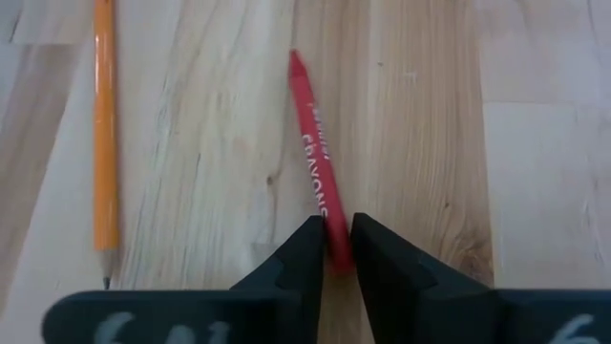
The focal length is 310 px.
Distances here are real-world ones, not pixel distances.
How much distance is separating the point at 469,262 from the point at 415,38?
0.077 meters

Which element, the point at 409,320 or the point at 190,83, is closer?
the point at 409,320

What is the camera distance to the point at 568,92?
10.2 cm

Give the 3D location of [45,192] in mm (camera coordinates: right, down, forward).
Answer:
(-95, 6, 110)

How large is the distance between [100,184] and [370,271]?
0.313ft

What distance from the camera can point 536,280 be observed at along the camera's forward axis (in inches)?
3.60

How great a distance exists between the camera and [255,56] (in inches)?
4.40

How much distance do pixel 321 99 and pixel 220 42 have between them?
45 mm

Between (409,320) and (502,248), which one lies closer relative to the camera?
(409,320)

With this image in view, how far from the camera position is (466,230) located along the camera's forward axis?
0.094 m

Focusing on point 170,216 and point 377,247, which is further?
point 170,216

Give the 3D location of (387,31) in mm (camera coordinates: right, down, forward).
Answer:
(28, -52, 111)

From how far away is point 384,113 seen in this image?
0.104 metres

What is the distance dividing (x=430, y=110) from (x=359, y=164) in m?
0.031

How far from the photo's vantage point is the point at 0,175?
0.371 feet

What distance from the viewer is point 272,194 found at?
0.101 metres

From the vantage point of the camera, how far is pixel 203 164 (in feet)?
0.344

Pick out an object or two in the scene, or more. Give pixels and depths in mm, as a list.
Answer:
- red crayon (315,157): 98 mm
- table (191,143): 107 mm
- pencil (105,124): 112 mm
